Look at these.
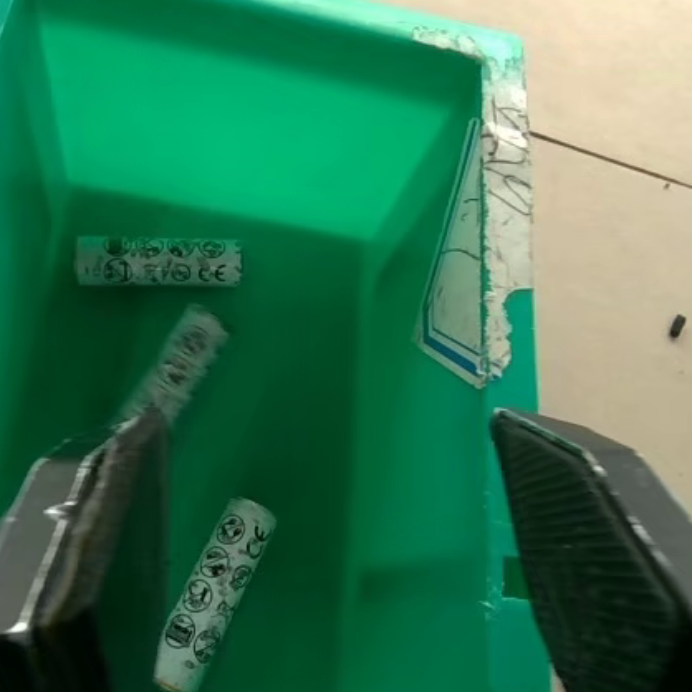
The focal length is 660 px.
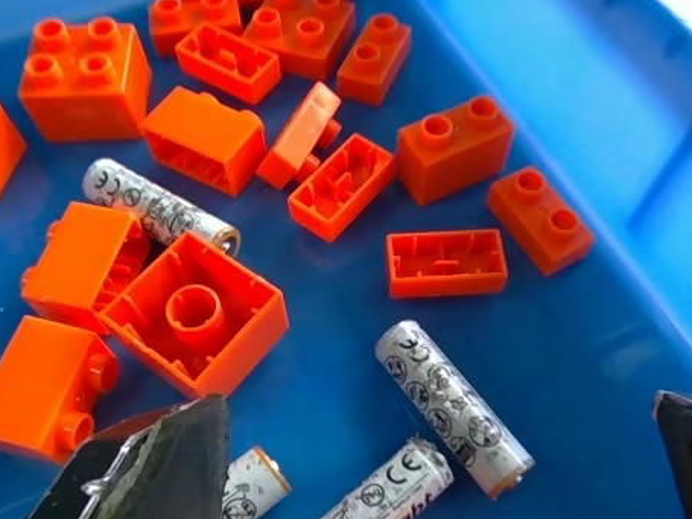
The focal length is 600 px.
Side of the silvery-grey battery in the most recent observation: right.
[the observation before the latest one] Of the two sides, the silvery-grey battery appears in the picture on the left.
